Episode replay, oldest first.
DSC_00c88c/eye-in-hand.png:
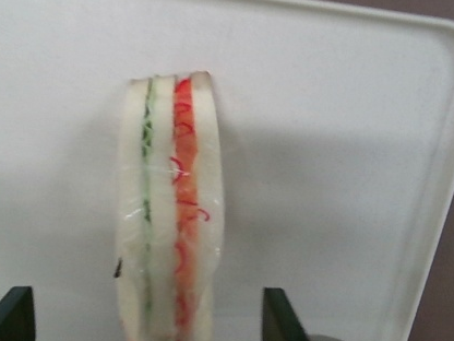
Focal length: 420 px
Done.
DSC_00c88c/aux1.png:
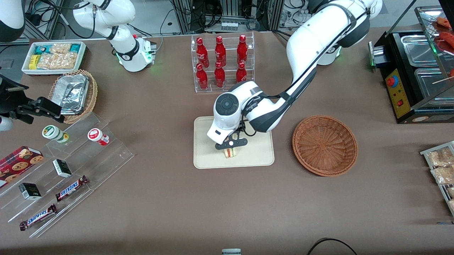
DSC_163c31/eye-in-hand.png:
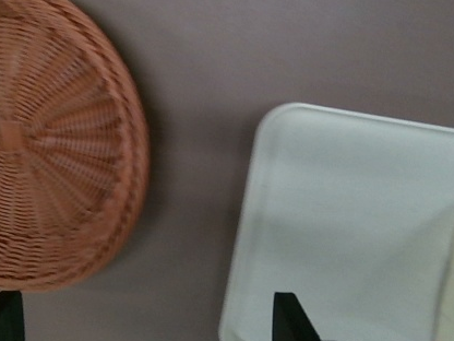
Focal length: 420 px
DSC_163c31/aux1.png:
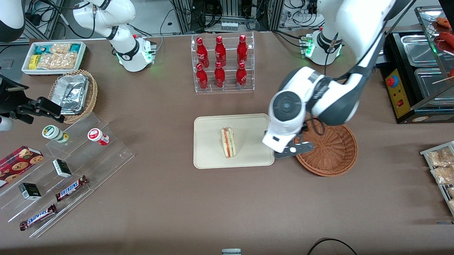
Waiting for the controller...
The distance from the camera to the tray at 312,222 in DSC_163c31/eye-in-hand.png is 395 millimetres.
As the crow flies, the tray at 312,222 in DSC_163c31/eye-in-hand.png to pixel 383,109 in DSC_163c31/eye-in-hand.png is 115 millimetres.
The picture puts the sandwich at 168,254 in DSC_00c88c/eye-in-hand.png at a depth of 193 millimetres.
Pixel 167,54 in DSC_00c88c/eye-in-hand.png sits 235 millimetres from the camera.
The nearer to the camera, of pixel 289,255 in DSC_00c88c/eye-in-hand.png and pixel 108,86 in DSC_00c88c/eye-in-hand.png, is pixel 108,86 in DSC_00c88c/eye-in-hand.png.
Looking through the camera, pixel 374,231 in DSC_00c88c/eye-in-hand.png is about 279 millimetres away.
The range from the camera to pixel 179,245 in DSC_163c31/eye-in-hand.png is 420 millimetres.
